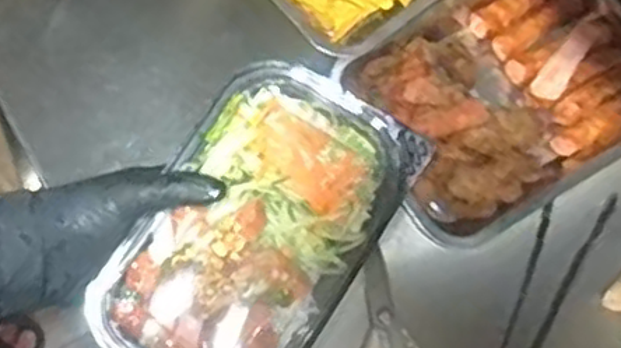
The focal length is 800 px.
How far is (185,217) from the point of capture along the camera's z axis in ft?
1.612

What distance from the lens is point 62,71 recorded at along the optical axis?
0.724 metres

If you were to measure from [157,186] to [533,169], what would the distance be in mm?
450

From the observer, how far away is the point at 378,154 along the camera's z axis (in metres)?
0.526

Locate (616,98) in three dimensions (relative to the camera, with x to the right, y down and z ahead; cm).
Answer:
(28.5, -7.5, 84.1)

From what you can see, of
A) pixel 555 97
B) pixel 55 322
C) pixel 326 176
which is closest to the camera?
pixel 326 176

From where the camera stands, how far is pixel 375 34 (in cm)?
80.0

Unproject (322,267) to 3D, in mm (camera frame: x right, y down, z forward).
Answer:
(6, 58, 514)

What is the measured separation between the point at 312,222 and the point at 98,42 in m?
0.369

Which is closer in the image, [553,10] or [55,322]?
[553,10]

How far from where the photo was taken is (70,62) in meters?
0.731

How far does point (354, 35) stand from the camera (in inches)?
32.19

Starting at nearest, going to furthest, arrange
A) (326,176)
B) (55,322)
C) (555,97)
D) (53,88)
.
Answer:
(326,176) → (53,88) → (555,97) → (55,322)

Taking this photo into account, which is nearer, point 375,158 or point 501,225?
point 375,158

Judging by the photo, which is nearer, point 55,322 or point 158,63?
point 158,63

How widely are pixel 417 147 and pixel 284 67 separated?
0.321ft

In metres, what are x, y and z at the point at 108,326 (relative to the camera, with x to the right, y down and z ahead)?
(-0.126, 0.096, 0.495)

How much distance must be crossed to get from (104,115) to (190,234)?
292 millimetres

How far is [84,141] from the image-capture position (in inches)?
29.05

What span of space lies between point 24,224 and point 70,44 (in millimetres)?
329

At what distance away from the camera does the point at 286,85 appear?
52.6 centimetres

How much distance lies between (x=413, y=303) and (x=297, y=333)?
38.6 centimetres

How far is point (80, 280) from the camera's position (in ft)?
1.588
